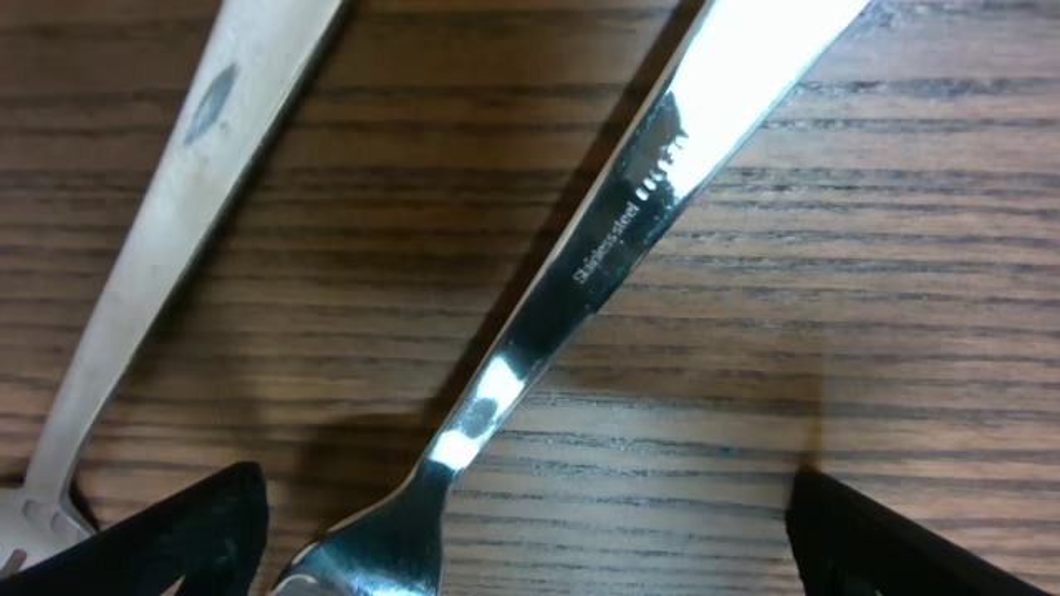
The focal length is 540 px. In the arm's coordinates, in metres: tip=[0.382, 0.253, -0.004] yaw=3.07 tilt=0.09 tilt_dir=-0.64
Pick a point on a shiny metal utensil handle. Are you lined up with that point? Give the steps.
Shiny metal utensil handle: at (262, 43)
Spot straight below the gripper: (527, 476)
Gap right in the image ≈ -0.036 m
Gap up in the image ≈ 0.072 m
Image right, in the arm's axes = (cos(yaw), sin(yaw)) = (cos(3.07), sin(3.07)) = (-0.997, 0.072)
Image up, in the arm's axes = (-sin(yaw), cos(yaw)) = (-0.072, -0.997)
Move = gap right * image right + gap up * image up = -0.036 * (-0.997, 0.072) + 0.072 * (-0.072, -0.997) = (0.031, -0.074) m
Target = tip + move = (0.382, 0.253) + (0.031, -0.074) = (0.413, 0.179) m
Length of the move = sqrt(0.031^2 + (-0.074)^2) = 0.080 m
Lined up (within 0.02 m)? 0.080 >= 0.02, so no
